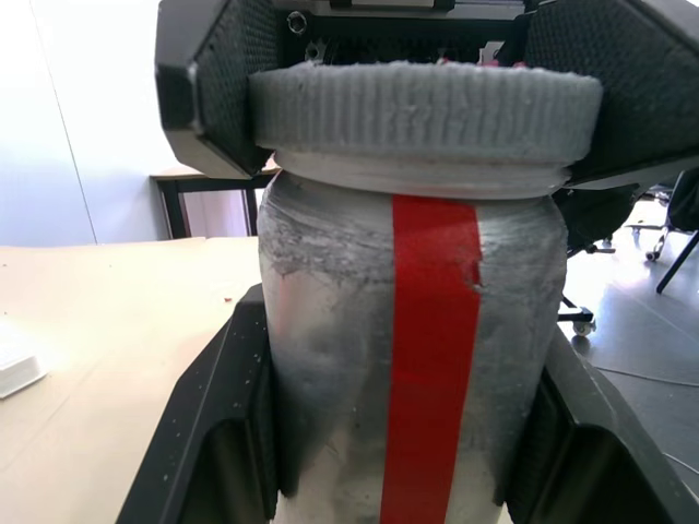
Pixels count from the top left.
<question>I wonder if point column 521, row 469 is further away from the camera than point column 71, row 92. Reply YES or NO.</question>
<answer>NO</answer>
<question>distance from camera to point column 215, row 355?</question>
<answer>Roughly 2.6 inches.</answer>
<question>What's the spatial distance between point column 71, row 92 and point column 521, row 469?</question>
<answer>Around 41.7 inches.</answer>
